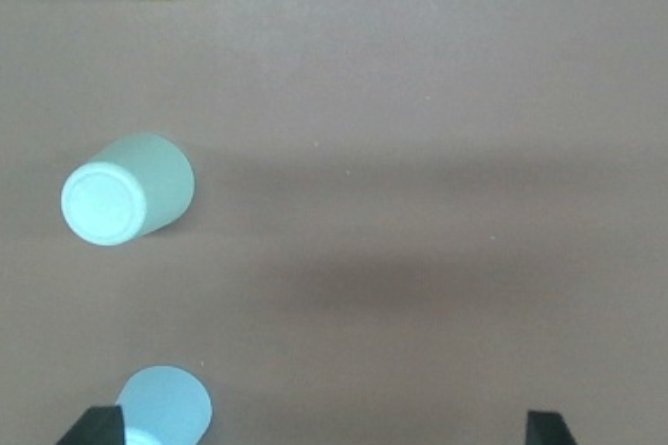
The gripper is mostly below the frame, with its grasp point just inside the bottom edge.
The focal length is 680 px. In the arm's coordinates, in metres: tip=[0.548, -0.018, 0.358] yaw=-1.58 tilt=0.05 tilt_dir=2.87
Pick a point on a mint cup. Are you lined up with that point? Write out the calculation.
Mint cup: pixel (134, 190)
Going straight down, the gripper lands at: (364, 182)
Gap right in the picture ≈ -0.146 m
Gap up in the picture ≈ 0.011 m
Picture right, in the arm's axes = (cos(yaw), sin(yaw)) = (cos(-1.58), sin(-1.58)) = (-0.009, -1.000)
Picture up, in the arm's axes = (-sin(yaw), cos(yaw)) = (1.000, -0.009)
Move = gap right × picture right + gap up × picture up = -0.146 × (-0.009, -1.000) + 0.011 × (1.000, -0.009) = (0.012, 0.146) m
Goal = tip + move = (0.548, -0.018) + (0.012, 0.146) = (0.560, 0.128) m
Distance to move = √(0.012² + 0.146²) = 0.146 m
Lined up (within 0.02 m)? 0.146 ≥ 0.02, so no
